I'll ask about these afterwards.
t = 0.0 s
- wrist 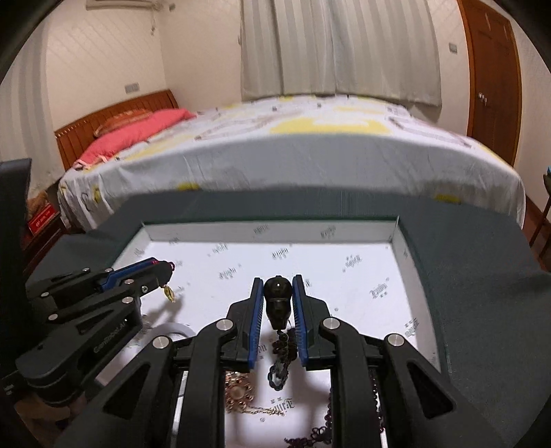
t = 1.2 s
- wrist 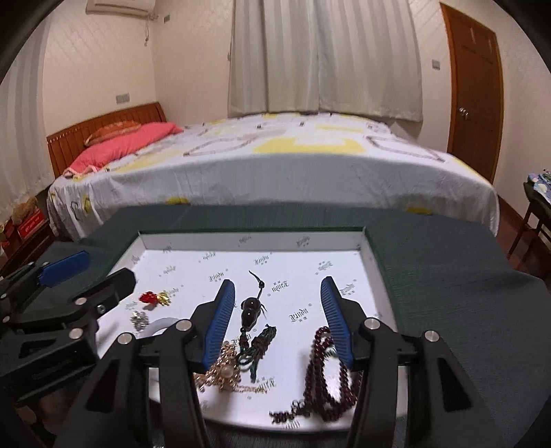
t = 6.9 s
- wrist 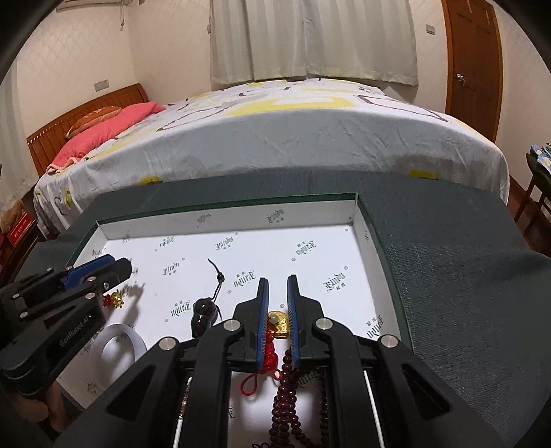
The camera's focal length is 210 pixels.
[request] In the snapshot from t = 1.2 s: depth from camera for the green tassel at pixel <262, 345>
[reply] approximately 16.0 cm
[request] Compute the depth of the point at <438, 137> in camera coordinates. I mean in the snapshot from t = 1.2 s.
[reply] approximately 137.1 cm
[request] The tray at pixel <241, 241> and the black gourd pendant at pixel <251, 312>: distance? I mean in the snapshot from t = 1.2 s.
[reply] approximately 10.3 cm
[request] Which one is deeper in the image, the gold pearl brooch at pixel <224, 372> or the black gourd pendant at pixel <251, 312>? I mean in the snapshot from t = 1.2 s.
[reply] the black gourd pendant
